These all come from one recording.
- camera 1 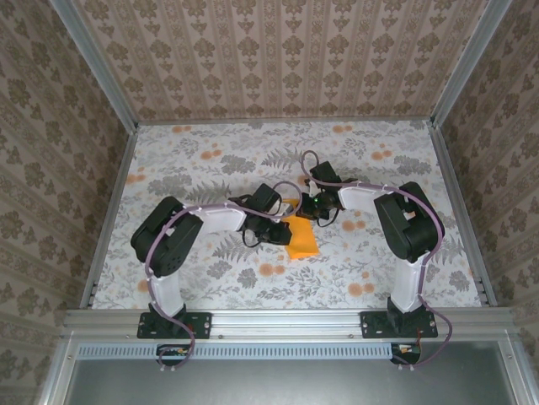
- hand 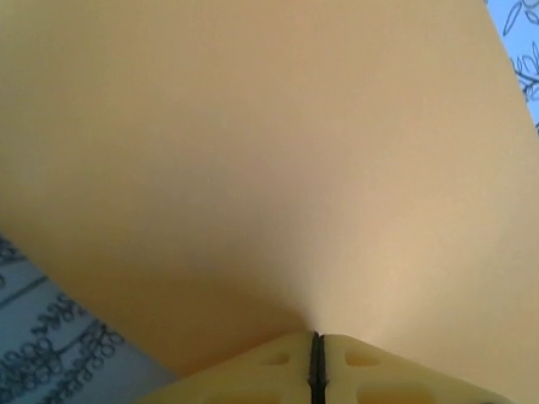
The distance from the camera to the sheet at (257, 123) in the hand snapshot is 79mm.
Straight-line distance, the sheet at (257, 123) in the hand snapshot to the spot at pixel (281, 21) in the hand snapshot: 17mm.
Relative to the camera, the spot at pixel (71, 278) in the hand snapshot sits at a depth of 71mm.
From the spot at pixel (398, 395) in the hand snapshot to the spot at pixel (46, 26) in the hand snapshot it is 71mm.
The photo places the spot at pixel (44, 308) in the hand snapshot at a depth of 70mm.
